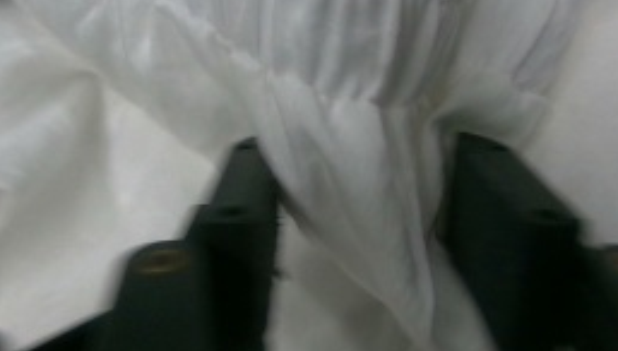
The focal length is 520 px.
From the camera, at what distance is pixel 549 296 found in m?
0.076

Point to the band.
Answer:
[359,164]

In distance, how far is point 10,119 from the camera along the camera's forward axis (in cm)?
16.3

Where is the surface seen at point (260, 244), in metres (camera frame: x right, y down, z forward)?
(-0.007, 0.010, 0.078)

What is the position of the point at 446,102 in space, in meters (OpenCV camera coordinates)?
(0.029, -0.016, 0.110)

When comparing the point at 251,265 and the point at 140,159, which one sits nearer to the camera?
the point at 251,265

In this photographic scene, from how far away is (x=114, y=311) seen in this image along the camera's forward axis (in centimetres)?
6.2

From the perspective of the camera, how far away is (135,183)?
162 millimetres

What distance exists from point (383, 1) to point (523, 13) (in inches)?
1.43

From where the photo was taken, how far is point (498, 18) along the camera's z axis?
4.15 inches

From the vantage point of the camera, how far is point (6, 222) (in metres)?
0.157

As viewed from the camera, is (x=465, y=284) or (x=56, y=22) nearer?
(x=465, y=284)

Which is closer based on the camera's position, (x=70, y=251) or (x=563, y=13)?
(x=563, y=13)

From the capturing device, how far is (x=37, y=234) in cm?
15.9

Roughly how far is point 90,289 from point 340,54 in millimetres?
103

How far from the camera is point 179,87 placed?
0.133 meters

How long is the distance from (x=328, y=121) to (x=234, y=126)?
0.146 ft

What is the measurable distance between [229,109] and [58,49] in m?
0.074
